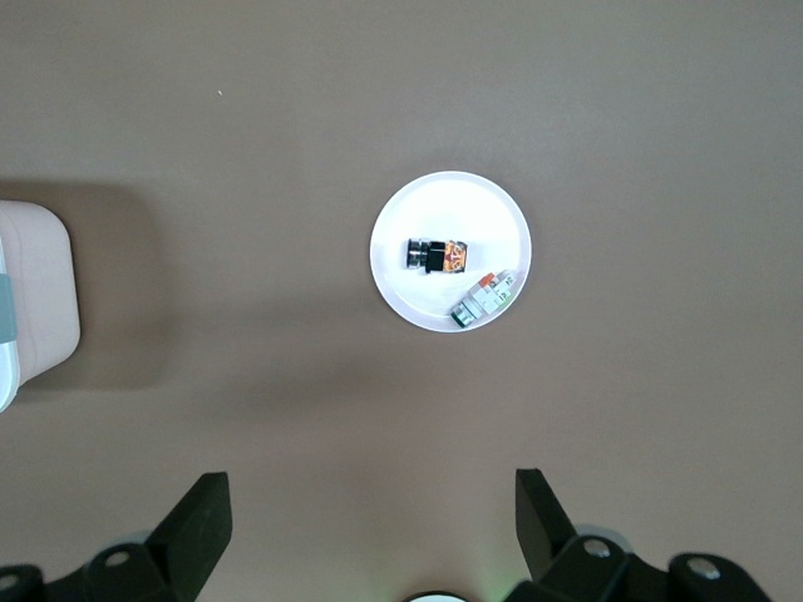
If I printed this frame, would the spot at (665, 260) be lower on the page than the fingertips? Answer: no
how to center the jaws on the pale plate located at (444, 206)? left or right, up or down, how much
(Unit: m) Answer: right by 0.061m; up by 0.124m
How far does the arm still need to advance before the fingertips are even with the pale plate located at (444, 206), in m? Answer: 0.414m
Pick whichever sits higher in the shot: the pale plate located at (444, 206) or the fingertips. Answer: the pale plate located at (444, 206)
